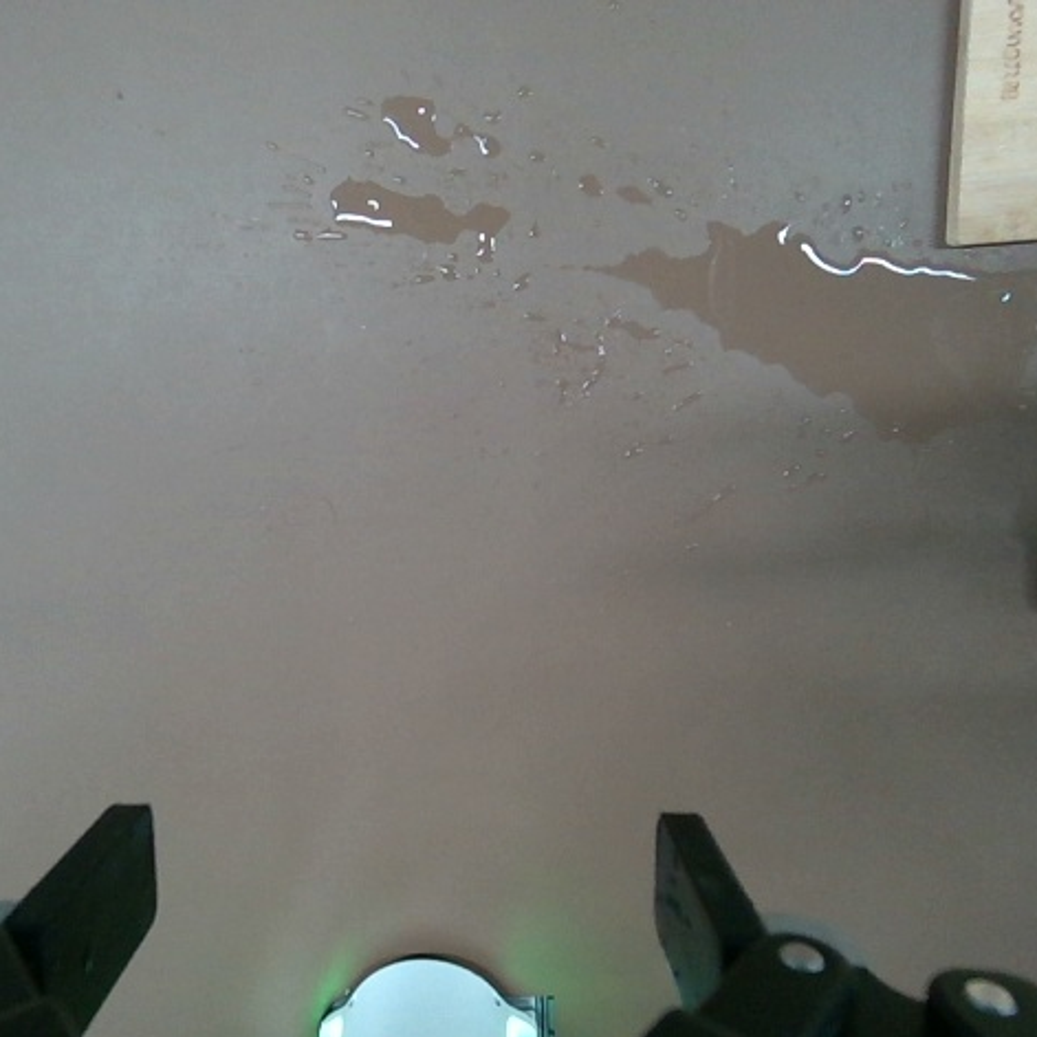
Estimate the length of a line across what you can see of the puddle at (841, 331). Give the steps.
Actual size ≈ 25.8 cm
Edge pixels: (657, 298), (1025, 365)
Size in pixels = √((1025 - 657)² + (365 - 298)²) = 374 px
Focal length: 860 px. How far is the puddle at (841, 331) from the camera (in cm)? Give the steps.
Distance = focal length × actual size / size in pixels = 860 × 25.8 / 374 = 59.3 cm
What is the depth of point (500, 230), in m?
0.579
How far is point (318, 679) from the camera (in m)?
0.669
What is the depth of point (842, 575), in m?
0.627
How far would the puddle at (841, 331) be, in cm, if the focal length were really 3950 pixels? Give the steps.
Distance = focal length × actual size / size in pixels = 3950 × 25.8 / 374 = 272.5 cm
